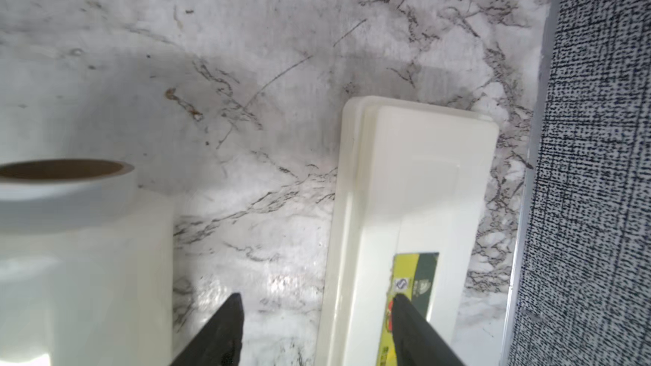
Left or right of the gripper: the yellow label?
right
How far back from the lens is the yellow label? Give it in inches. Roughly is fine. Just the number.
5
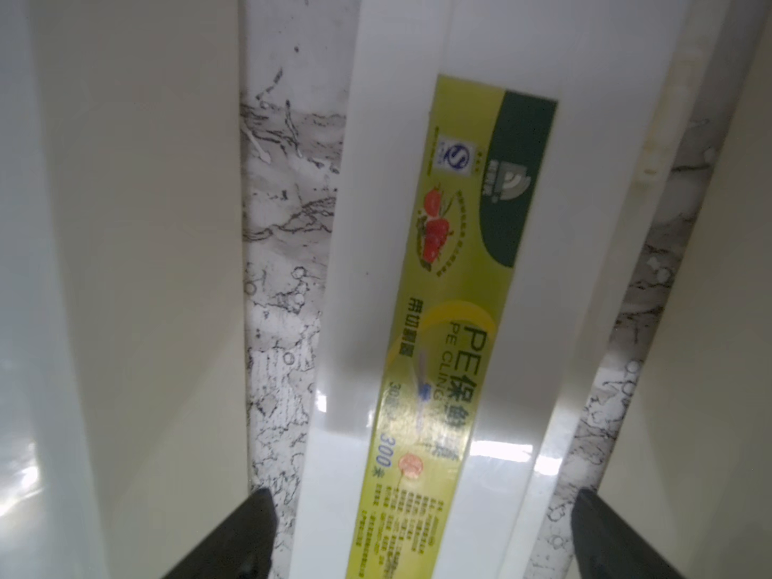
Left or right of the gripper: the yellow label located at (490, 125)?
right
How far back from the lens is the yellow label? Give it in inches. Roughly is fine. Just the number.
3
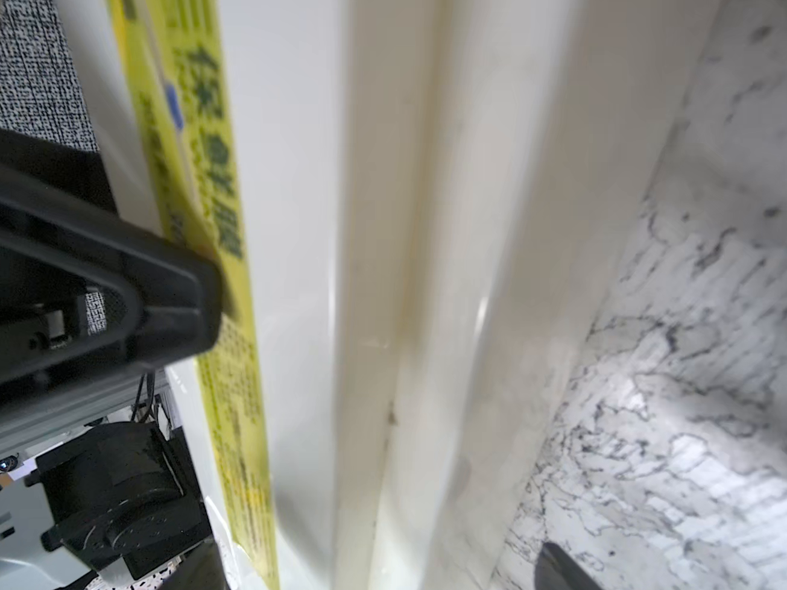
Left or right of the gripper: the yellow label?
left
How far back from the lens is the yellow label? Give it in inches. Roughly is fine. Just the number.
2
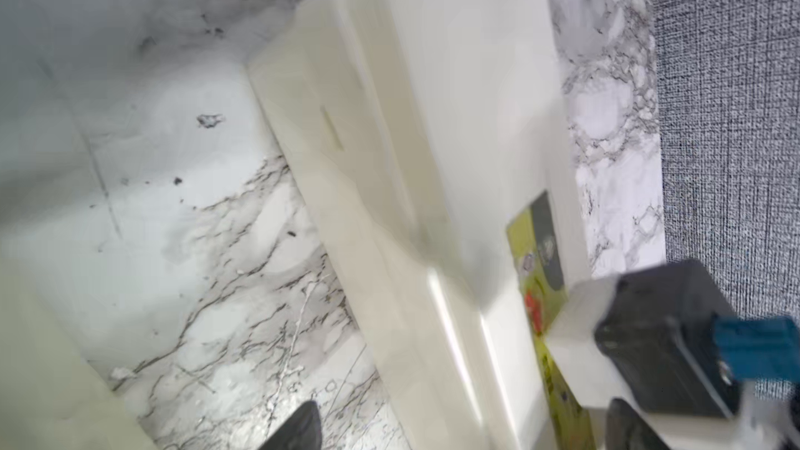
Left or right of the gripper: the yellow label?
right
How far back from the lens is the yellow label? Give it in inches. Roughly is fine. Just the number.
5
